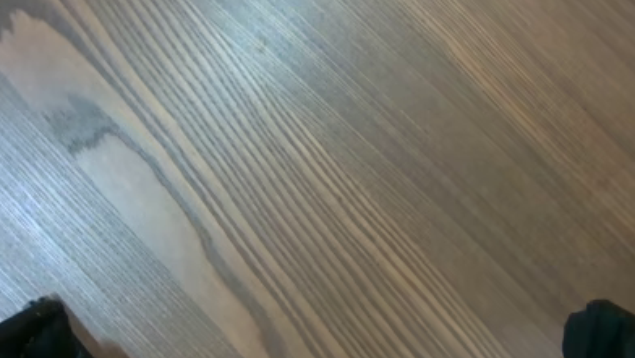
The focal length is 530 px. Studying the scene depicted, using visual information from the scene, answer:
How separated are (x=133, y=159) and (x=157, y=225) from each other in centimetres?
5.5

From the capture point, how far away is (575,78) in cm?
40.4

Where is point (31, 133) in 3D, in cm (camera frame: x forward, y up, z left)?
(41.4, 3.6, 22.4)

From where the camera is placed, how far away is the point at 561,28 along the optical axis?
407mm

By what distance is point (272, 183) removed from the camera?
40.5 cm

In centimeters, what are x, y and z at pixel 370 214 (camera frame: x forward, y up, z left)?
(40.2, -2.6, -4.0)

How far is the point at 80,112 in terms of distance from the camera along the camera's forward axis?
0.414 m

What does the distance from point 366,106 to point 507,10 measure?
0.138 meters

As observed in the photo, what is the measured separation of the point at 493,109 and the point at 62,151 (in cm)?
33.7

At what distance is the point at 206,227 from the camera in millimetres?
405

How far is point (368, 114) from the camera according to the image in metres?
0.407

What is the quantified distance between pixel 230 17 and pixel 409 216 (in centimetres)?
21.1

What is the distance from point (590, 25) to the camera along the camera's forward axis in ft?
1.332

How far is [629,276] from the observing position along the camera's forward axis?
0.393 m

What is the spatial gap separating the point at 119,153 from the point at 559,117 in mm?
344

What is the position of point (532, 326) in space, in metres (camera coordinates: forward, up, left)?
(0.393, -0.109, -0.159)

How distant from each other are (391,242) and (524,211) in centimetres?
10.4

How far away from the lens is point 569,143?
15.77 inches
